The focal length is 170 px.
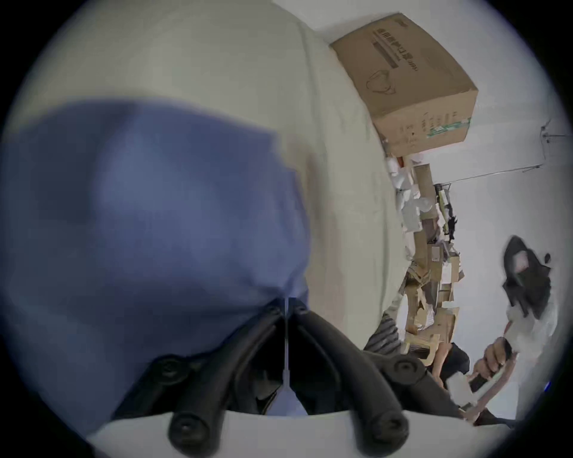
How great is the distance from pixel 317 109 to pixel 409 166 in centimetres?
117.5

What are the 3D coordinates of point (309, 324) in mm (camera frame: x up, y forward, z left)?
(-47, 74, -11)

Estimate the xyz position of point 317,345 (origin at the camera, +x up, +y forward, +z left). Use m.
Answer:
(-0.050, 0.062, -0.013)

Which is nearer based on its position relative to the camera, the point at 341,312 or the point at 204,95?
the point at 204,95

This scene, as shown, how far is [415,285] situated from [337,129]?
1.30 m

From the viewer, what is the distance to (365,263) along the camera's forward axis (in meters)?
0.25

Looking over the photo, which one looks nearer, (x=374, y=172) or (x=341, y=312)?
(x=341, y=312)

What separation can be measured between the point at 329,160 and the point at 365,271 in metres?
0.18

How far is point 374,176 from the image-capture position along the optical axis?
0.35m

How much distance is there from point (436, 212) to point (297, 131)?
5.511ft

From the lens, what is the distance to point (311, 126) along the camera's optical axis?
0.18 m

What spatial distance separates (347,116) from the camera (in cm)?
29.6

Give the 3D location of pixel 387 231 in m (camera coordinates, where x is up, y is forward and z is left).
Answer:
(-0.005, 0.361, -0.241)

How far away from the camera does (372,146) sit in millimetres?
404

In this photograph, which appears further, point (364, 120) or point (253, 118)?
point (364, 120)

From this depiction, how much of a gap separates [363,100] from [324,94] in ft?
1.48

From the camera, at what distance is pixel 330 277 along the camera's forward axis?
7.17 inches

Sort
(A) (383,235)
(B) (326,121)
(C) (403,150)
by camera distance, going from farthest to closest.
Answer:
(C) (403,150) > (A) (383,235) > (B) (326,121)

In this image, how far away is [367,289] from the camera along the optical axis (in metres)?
0.25

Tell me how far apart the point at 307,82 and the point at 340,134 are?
103 mm

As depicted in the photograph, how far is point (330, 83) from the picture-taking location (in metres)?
0.28

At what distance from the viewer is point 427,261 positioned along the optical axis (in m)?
1.19

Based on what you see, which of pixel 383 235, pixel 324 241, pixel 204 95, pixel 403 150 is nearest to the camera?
pixel 204 95
